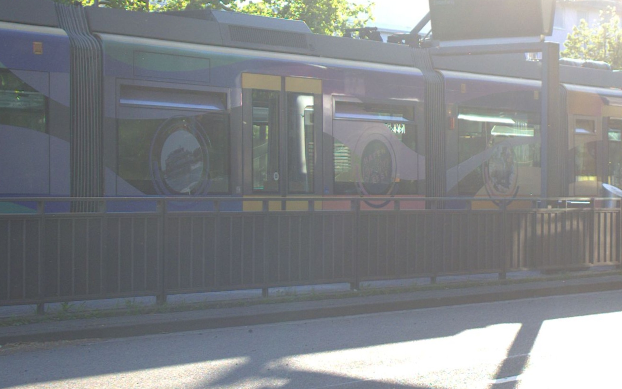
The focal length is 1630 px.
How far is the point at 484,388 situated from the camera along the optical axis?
11130 mm

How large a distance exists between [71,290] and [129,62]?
4.78 meters

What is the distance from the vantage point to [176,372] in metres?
11.6

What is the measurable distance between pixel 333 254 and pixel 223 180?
302 cm

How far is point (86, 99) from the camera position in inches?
682

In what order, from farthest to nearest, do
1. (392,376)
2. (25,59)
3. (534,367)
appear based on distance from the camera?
(25,59), (534,367), (392,376)

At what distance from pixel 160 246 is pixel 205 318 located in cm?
74

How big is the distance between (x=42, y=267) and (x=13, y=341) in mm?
1099

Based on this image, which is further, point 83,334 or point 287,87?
point 287,87

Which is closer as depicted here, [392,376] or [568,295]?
[392,376]

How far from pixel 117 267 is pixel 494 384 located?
3.87 metres

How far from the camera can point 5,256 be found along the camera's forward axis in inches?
515

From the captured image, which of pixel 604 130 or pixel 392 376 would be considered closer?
pixel 392 376

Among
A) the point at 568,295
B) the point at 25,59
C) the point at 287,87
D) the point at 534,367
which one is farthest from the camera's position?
the point at 287,87

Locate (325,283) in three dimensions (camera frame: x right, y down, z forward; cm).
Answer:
(15, 87, 1613)

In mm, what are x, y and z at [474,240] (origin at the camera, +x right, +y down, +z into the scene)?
(1824, 507, 18269)

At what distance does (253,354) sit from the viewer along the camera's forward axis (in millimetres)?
12771

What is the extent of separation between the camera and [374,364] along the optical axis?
12356 millimetres

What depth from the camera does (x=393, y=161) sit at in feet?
70.4

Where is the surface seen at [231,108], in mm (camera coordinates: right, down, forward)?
(-931, -997, 19054)

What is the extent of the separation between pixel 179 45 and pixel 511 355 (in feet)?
22.3

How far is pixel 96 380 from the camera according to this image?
11.2 metres

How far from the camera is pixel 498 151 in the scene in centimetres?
2345
